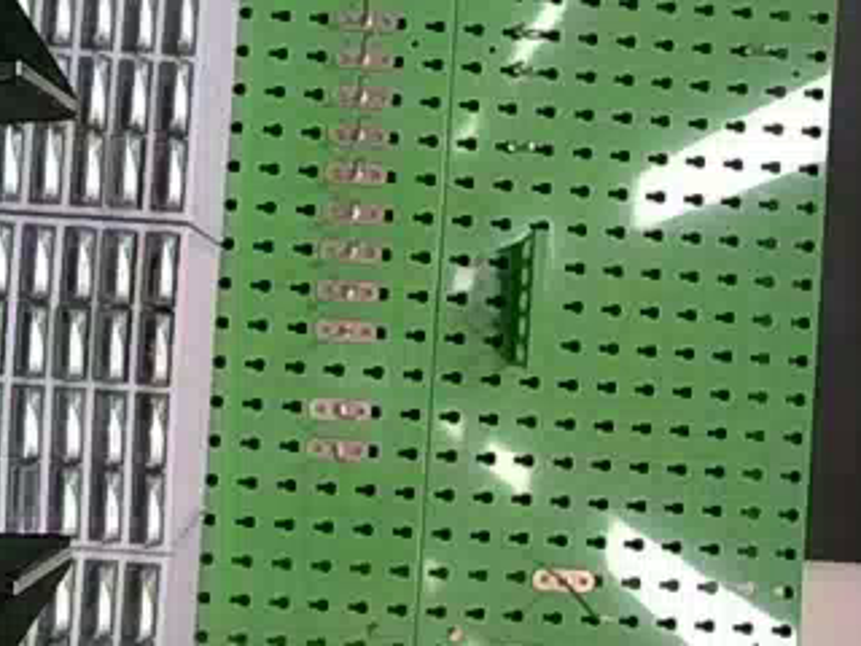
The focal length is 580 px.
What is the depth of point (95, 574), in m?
0.574
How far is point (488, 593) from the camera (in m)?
0.736
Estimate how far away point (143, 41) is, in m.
0.585
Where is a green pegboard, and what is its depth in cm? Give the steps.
Pixel: (585, 375)
Edges: (222, 305), (813, 338)
Span in pixels = √((813 − 222)² + (338 − 305)²) = 592 px
Real span ≈ 76.3 cm
Distance from the camera = focal length × real span / span in pixels = 580 × 76.3 / 592 = 74.8 cm
